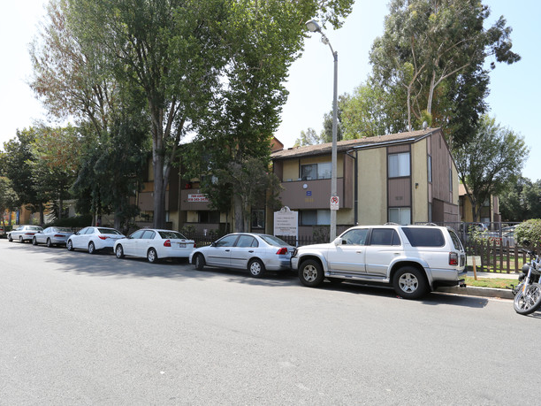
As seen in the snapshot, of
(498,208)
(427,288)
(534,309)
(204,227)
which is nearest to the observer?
(534,309)

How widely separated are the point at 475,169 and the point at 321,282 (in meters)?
35.9

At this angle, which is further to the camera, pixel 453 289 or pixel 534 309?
pixel 453 289

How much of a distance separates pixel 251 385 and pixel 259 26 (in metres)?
18.1

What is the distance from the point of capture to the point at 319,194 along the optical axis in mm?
20177

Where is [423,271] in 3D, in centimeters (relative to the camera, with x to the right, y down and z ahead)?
(369, 164, 860)

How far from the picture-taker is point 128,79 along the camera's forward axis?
22.4 m

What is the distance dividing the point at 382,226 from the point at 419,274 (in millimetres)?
1513

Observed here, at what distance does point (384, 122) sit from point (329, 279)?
96.4ft

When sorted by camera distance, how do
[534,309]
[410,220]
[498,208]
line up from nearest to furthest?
[534,309] → [410,220] → [498,208]

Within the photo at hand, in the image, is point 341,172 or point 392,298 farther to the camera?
point 341,172

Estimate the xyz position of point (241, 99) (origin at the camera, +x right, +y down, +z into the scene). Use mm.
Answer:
(-1552, -5597, 19470)

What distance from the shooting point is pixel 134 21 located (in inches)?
792

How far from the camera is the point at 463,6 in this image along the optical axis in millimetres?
27401

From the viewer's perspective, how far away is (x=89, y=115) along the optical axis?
2786cm

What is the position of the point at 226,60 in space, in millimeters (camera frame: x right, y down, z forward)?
(-2350, -7652, 19353)

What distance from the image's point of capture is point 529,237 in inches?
544

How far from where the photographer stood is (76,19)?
2093cm

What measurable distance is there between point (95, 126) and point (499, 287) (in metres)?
28.1

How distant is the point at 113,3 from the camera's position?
785 inches

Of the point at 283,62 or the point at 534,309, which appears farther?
the point at 283,62

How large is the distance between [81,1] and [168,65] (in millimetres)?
6060

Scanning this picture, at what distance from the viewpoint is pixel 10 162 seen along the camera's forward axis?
3803 centimetres
